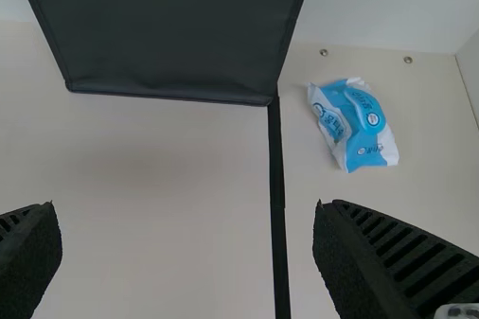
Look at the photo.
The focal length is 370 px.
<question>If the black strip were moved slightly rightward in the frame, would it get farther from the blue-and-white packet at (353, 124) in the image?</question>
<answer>No.</answer>
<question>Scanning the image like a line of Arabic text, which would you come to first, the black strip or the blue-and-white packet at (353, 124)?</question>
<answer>The blue-and-white packet.</answer>
